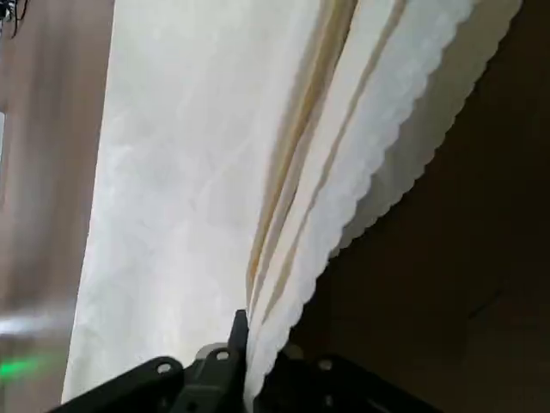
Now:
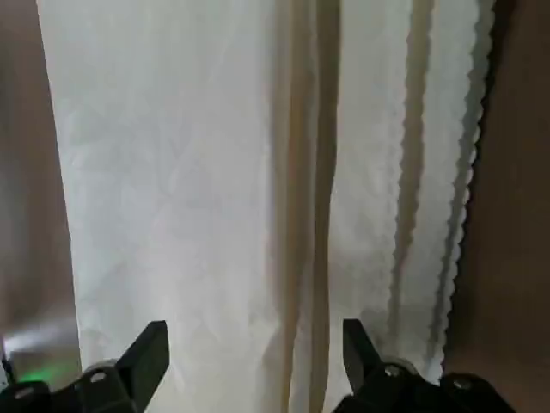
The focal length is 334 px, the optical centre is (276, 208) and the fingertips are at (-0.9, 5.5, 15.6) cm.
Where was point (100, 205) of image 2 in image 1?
[126, 206]
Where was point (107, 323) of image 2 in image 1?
[106, 322]
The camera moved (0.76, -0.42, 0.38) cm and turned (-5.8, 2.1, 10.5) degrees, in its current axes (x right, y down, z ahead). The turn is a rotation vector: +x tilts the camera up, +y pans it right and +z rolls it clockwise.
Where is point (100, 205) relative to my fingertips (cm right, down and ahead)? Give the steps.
Same point in image 1: (126, 206)
Lens distortion: small
Without the rotation = (126, 206) rotated by (5.8, -2.1, -10.5) degrees = (110, 201)
Shift in x = 110 − 100 = 10 px
Pixels from centre = 110 − 276 = -166 px
Depth = (focal length × move right − pixels from centre × move ahead) / shift = (334 × 0.76 − (-166) × 0.38) / 10 = (253.84 − (-63.08)) / 10 = 316.92 / 10 = 31.7 cm
Right of the camera = (x − centre x) × depth / focal length = (100 − 276) × 31.7 / 334 = -16.7 cm
Down from the camera = (y − centre y) × depth / focal length = (205 − 208) × 31.7 / 334 = -0.3 cm
From the fingertips = (right, down, depth) − fingertips = (-16.7, -0.3, 31.7) − (-0.9, 5.5, 15.6) = (-15.8, -5.8, 16.1) cm
Between the fingers? no
